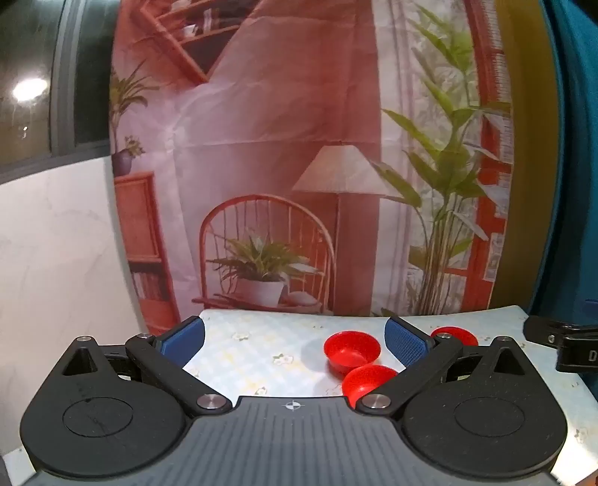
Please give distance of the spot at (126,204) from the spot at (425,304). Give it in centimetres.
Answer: approx. 99.7 cm
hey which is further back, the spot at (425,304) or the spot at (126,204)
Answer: the spot at (126,204)
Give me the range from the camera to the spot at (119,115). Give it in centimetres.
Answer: approx. 68.0 cm
